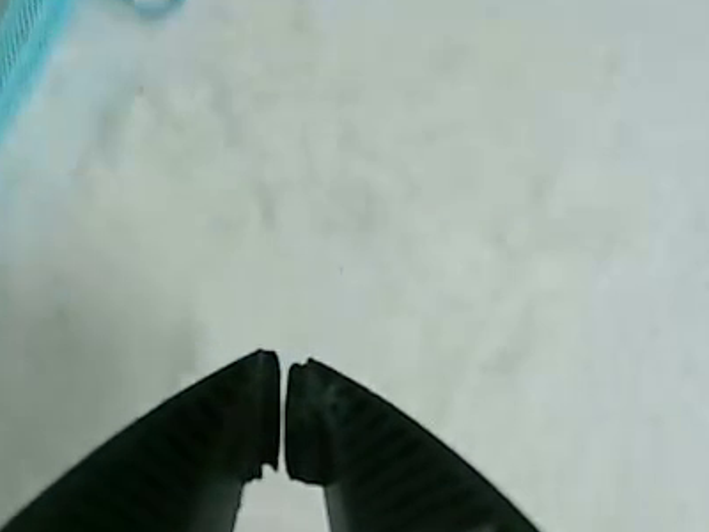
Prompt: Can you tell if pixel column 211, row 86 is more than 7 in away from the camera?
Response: yep

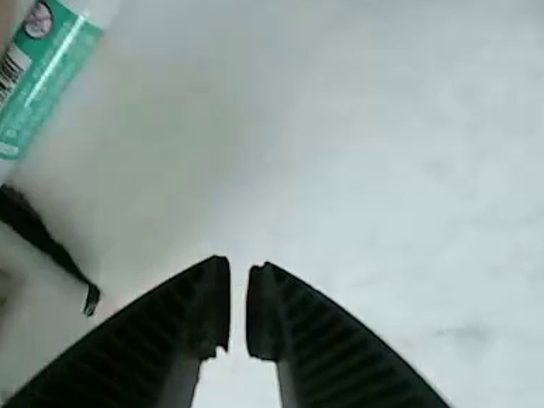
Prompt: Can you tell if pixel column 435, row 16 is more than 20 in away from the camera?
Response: nope

